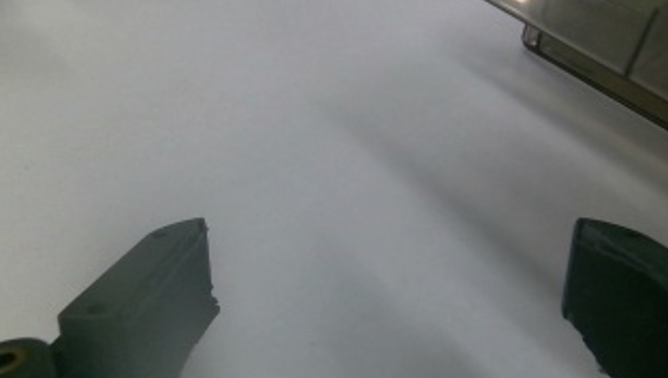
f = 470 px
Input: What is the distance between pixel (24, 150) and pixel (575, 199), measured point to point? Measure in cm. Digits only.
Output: 23.8
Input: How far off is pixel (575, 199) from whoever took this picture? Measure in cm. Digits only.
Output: 16.9
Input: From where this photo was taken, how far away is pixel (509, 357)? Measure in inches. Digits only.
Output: 5.3
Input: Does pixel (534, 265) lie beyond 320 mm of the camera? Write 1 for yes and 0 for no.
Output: 0
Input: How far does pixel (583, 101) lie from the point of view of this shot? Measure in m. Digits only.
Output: 0.200
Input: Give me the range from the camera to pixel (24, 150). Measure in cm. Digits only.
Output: 21.8
